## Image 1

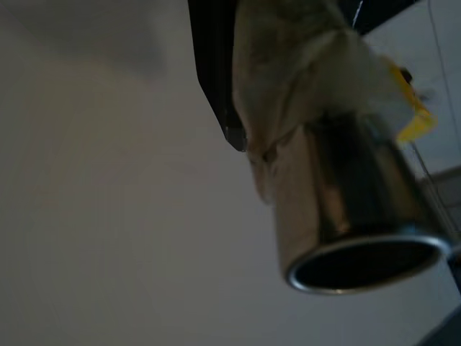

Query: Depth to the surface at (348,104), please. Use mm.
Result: Approx. 58 millimetres.
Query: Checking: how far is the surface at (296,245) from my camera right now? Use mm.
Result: Approx. 55 millimetres.
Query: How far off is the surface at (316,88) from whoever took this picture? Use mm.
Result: Approx. 61 millimetres.
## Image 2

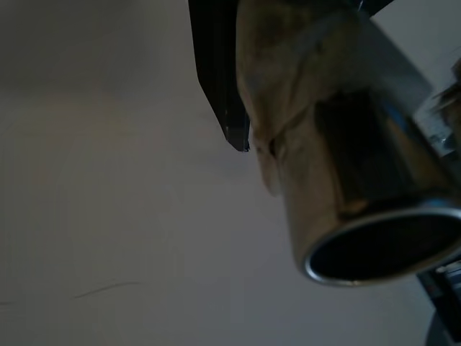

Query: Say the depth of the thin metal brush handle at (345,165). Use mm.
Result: Approx. 56 millimetres.
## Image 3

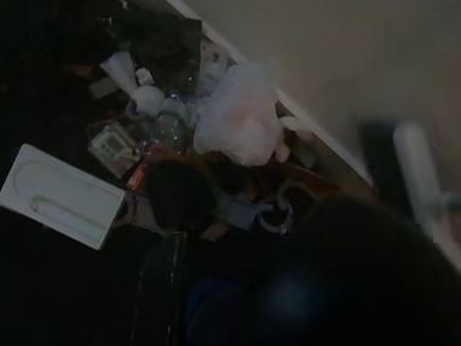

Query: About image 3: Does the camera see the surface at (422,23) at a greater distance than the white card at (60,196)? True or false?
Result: False.
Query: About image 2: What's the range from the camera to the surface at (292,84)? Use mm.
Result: Approx. 66 millimetres.
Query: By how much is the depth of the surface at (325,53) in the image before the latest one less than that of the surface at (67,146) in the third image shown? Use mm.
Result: 615 millimetres.
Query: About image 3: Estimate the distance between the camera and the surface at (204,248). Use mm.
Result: Approx. 662 millimetres.
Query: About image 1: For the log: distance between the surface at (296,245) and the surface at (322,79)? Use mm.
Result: Approx. 35 millimetres.
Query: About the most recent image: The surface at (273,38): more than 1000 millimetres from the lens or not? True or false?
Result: False.
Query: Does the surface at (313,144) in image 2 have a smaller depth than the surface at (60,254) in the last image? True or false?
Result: True.
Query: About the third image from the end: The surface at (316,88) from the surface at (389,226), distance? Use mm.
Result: Approx. 32 millimetres.
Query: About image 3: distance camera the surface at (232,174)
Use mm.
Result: Approx. 680 millimetres.
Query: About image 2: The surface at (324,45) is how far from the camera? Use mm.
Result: Approx. 64 millimetres.
